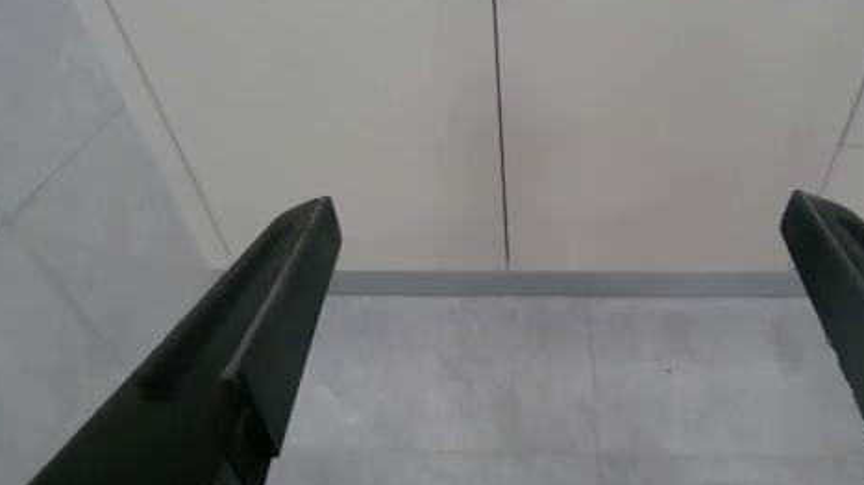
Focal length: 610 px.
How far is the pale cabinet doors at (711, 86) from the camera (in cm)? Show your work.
Physical span ≈ 40.4 cm
Opposite edges: (502, 86), (859, 86)
Apparent span = 859 - 502 = 357 px
Distance from the camera = focal length · physical span / apparent span = 610 · 40.4 / 357 = 69.0 cm
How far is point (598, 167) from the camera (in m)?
0.770
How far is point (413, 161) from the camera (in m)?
0.770
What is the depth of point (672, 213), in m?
0.824
